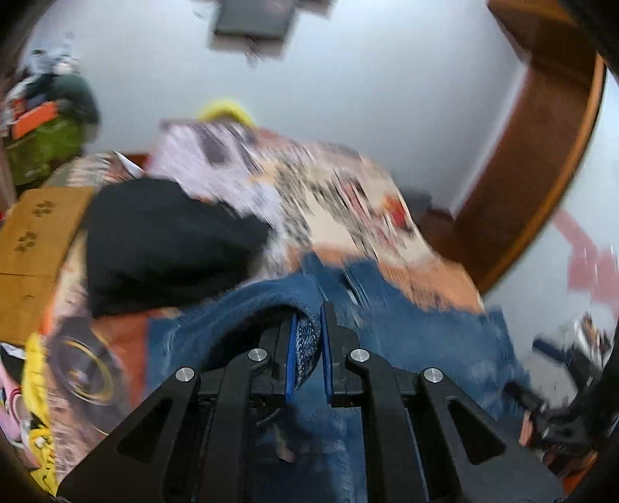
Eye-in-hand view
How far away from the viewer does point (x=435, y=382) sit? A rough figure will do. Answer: Somewhere near 2in.
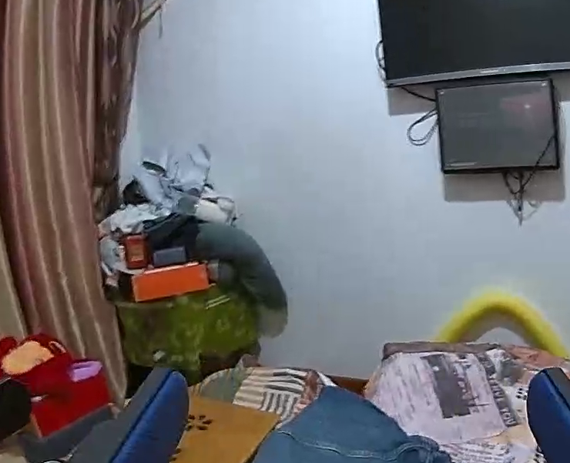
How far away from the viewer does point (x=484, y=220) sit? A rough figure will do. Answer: Somewhere near 57in.
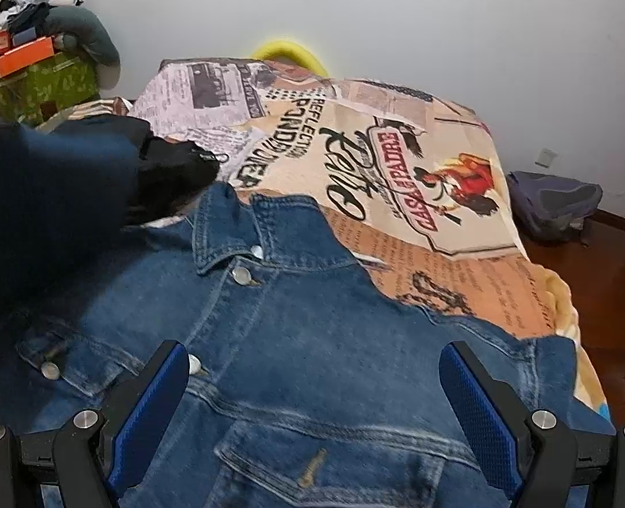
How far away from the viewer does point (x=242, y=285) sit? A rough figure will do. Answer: Somewhere near 12in.
